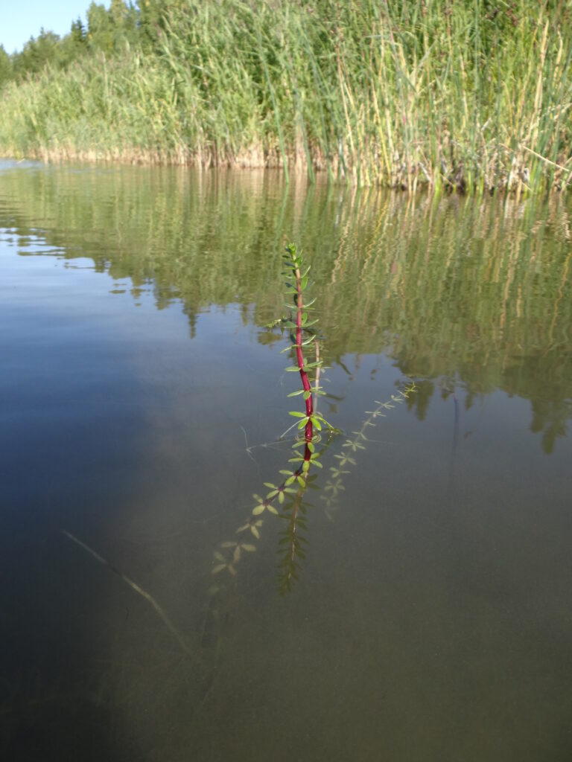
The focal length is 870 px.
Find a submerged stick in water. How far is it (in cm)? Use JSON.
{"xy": [136, 590], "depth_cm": 56.9}
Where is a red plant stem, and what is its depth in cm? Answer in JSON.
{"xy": [301, 365], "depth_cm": 74.3}
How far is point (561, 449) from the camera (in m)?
0.723
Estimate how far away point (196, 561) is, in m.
0.591
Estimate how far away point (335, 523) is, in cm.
63.2
